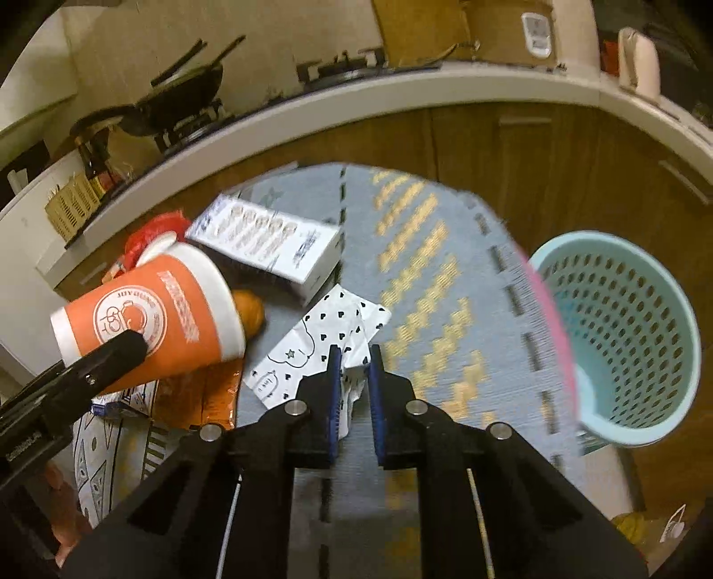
Prompt: Give me the range from the camera to the orange cup at (151, 311). Use cm.
Response: approx. 12.5 centimetres

Prompt: Which of these is closer to the viewer: the dotted white wrapper at (321, 338) or the spot at (487, 270)?
Response: the dotted white wrapper at (321, 338)

Prompt: What's the distance from my viewpoint to the spot at (242, 259)? Use cm.
Response: approx. 19.2 centimetres

Prompt: Need depth of the spot at (389, 138) from the camera. Use cm.
Response: approx. 38.9 centimetres

Prompt: How much more depth does the spot at (357, 91) have than the spot at (164, 321)? Use cm.
Response: approx. 18.7 centimetres

Prompt: Tell me the distance from the camera to the spot at (378, 99). Use cm.
Response: approx. 33.0 centimetres

Prompt: What depth does the camera see the spot at (526, 131) at? Use cm.
Response: approx. 38.8 centimetres

